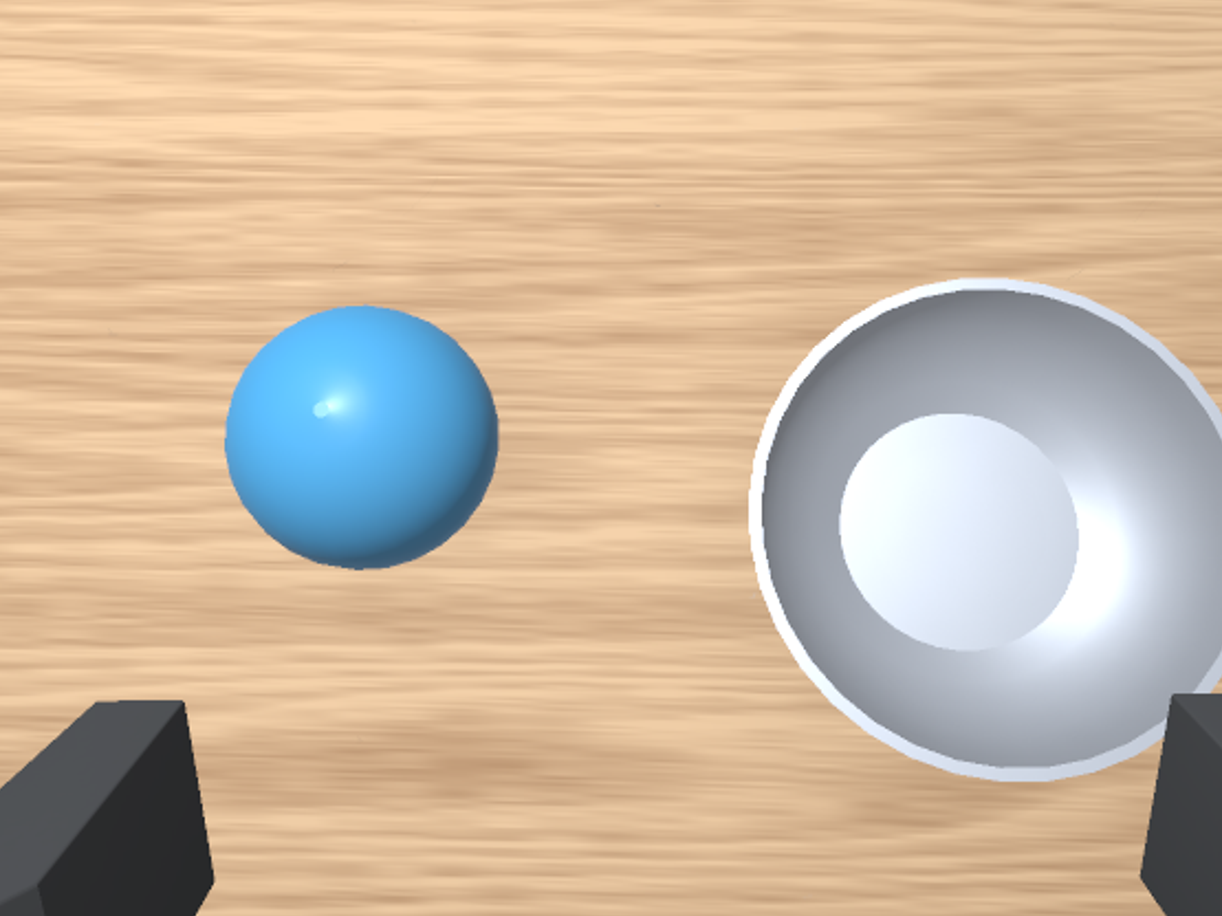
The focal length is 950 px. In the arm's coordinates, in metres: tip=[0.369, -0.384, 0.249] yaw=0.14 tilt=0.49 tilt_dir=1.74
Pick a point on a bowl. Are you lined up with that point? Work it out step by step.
Bowl: pixel (1002, 529)
Going straight down, the gripper lands at: (665, 680)
Offset right in the picture: about 0.094 m
Offset up in the picture: about 0.040 m
Picture right, in the arm's axes = (cos(yaw), sin(yaw)) = (cos(0.14), sin(0.14)) = (0.990, 0.140)
Picture up, in the arm's axes = (-sin(yaw), cos(yaw)) = (-0.140, 0.990)
Move = offset right * picture right + offset up * picture up = 0.094 * (0.990, 0.140) + 0.040 * (-0.140, 0.990) = (0.087, 0.053) m
Goal = tip + move = (0.369, -0.384) + (0.087, 0.053) = (0.456, -0.331) m
Distance to move = sqrt(0.087^2 + 0.053^2) = 0.102 m
Lined up (within 0.02 m)? 0.102 >= 0.02, so no
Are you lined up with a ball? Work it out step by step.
Ball: pixel (362, 437)
Going straight down, the gripper lands at: (665, 680)
Offset right in the picture: about -0.067 m
Offset up in the picture: about 0.057 m
Picture right, in the arm's axes = (cos(yaw), sin(yaw)) = (cos(0.14), sin(0.14)) = (0.990, 0.140)
Picture up, in the arm's axes = (-sin(yaw), cos(yaw)) = (-0.140, 0.990)
Move = offset right * picture right + offset up * picture up = -0.067 * (0.990, 0.140) + 0.057 * (-0.140, 0.990) = (-0.074, 0.047) m
Goal = tip + move = (0.369, -0.384) + (-0.074, 0.047) = (0.295, -0.337) m
Distance to move = sqrt((-0.074)^2 + 0.047^2) = 0.088 m
Lined up (within 0.02 m)? 0.088 >= 0.02, so no
